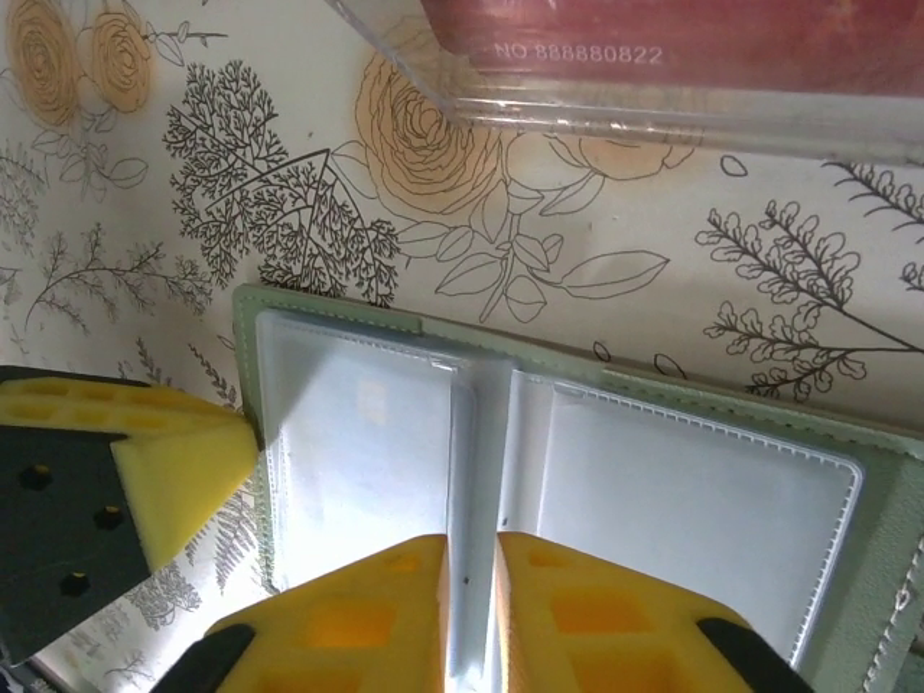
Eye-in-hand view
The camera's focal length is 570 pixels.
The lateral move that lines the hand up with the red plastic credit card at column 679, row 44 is 3cm to the right.
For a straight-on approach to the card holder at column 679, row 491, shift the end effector 4cm to the right and 0cm up.
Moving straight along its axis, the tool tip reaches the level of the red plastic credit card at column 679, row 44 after 3cm.
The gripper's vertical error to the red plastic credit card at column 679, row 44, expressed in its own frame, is 8cm up.
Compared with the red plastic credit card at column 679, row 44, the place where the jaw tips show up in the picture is lower.
